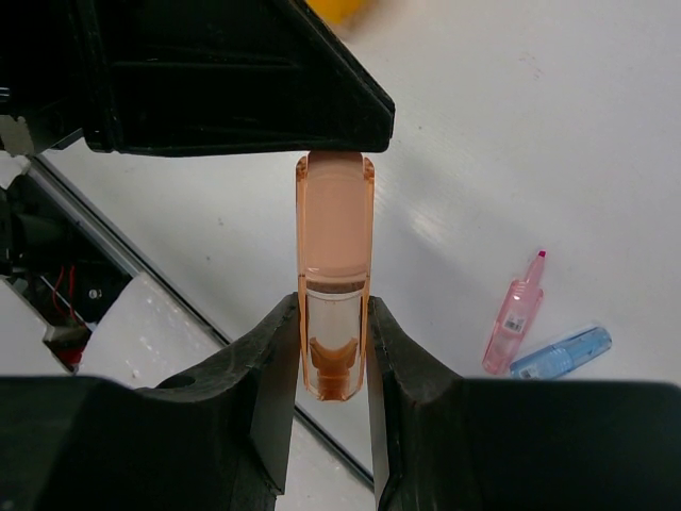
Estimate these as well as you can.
The actual distance between the surface at (x=86, y=240) and the surface at (x=478, y=210) is close to 419 mm.
The range from the camera to the surface at (x=397, y=138) is 402 mm.
From where the picture was taken, the surface at (x=1, y=215) is about 375 mm away.
The camera is separated from the surface at (x=397, y=241) by 394 mm.
In the depth comparison of the surface at (x=86, y=240) and the surface at (x=10, y=230), the closer one is the surface at (x=10, y=230).
The camera sees the surface at (x=478, y=210) at a depth of 380 mm.
Seen from the camera, the surface at (x=209, y=447) lies at a depth of 54 mm.
The real-world distance between the surface at (x=1, y=215) and the surface at (x=209, y=447) is approximately 442 mm.
